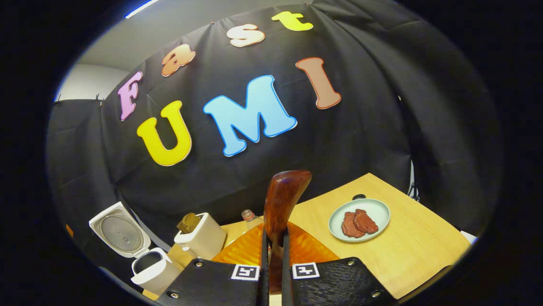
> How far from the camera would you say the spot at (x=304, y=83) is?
65.9 centimeters
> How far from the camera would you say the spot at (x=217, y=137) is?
69.7 centimeters
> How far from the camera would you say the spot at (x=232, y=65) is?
63.5 centimeters
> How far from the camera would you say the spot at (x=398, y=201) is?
37.5 centimeters
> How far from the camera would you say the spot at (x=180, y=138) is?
68.3 centimeters
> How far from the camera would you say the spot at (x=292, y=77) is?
65.3 centimeters
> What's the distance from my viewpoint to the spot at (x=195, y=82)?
64.6 centimeters
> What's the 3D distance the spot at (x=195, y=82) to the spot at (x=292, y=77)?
48.9 centimeters
